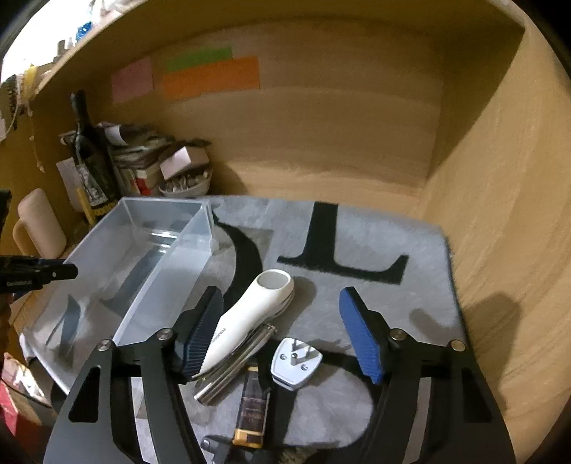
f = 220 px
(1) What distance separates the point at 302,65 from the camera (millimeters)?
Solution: 277 millimeters
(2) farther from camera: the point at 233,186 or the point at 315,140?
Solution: the point at 233,186
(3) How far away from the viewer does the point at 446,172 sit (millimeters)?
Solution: 264 millimeters
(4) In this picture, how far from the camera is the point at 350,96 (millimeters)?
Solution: 294 millimeters
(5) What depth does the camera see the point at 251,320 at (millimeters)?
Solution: 183 millimeters
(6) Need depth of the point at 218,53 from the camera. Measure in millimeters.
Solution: 279 millimeters
